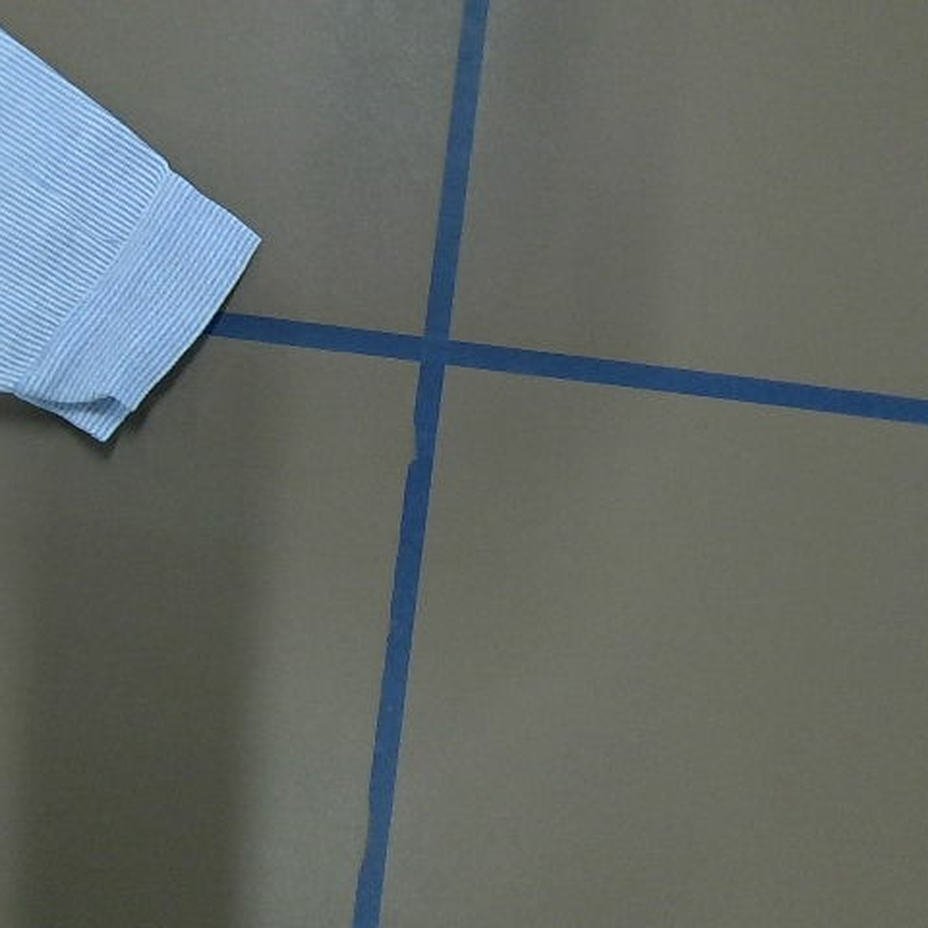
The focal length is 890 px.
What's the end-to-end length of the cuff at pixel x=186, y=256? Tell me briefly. I'd say 10.2 centimeters.
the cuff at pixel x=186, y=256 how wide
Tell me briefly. About 4.2 centimeters, judging by the image.
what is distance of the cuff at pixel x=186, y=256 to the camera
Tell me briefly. 35.1 centimeters from the camera.
